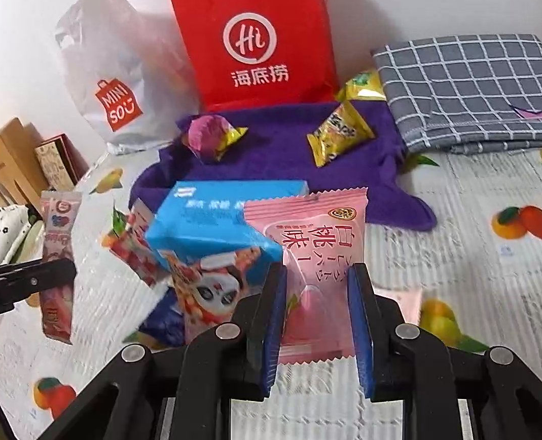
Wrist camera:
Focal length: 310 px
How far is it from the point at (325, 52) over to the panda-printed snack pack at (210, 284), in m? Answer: Roughly 0.365 metres.
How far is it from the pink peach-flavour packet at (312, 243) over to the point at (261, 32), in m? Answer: Roughly 0.394 metres.
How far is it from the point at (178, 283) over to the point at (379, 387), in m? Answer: Roughly 0.207 metres.
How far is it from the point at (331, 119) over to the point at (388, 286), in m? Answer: Roughly 0.225 metres.
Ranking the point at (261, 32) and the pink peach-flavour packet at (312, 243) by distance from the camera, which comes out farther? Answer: That's the point at (261, 32).
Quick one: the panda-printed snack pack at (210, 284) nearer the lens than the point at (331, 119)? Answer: Yes
